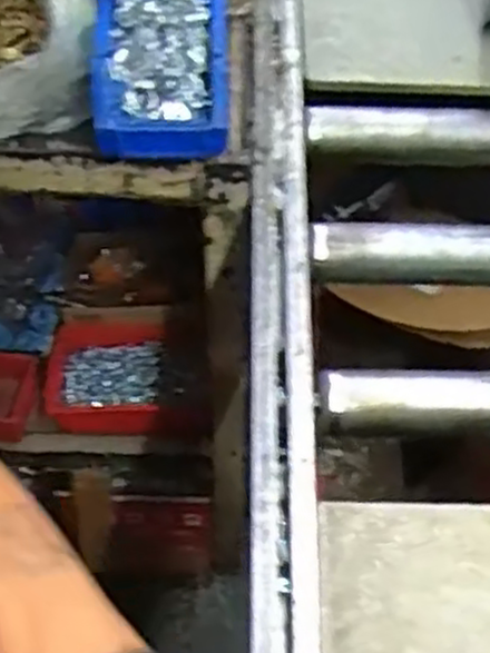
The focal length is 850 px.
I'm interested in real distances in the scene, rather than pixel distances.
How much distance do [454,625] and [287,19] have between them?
1.916 ft

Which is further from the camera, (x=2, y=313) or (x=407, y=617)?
(x=2, y=313)

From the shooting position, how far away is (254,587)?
497mm

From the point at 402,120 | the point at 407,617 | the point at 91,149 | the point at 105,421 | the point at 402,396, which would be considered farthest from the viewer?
the point at 105,421

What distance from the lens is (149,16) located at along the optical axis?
27.75 inches

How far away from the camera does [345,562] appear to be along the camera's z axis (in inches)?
19.92

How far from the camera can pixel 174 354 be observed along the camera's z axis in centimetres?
104.0

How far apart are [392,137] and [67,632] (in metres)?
0.607

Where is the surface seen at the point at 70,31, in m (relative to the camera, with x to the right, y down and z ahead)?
(-0.128, -0.214, 0.663)

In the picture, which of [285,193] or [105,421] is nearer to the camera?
[285,193]

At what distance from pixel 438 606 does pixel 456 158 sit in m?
0.454

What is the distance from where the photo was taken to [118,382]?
3.376ft

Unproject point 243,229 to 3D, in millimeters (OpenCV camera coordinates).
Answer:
(-1, -80, 741)

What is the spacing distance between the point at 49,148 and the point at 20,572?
0.458 metres

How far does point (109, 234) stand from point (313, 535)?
0.624m

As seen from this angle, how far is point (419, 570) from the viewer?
1.666 ft

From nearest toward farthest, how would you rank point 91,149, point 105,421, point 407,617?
point 407,617 → point 91,149 → point 105,421

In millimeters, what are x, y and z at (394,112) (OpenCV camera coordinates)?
(133, -186, 789)

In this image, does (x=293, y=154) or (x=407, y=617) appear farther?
(x=293, y=154)

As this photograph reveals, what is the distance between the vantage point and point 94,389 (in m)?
1.022

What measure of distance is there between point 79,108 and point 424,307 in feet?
1.373

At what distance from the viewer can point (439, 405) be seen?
0.611 metres

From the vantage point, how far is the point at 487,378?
0.624 m
